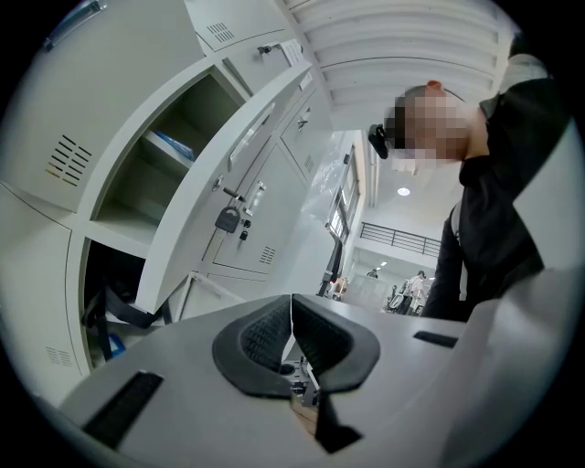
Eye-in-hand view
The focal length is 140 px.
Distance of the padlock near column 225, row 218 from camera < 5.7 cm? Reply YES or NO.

NO.

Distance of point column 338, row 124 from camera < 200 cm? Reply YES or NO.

YES.

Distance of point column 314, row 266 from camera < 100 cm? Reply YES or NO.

YES.

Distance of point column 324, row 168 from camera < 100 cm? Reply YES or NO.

YES.

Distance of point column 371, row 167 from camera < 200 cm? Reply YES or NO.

NO.

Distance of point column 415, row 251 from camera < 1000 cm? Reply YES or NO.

YES.

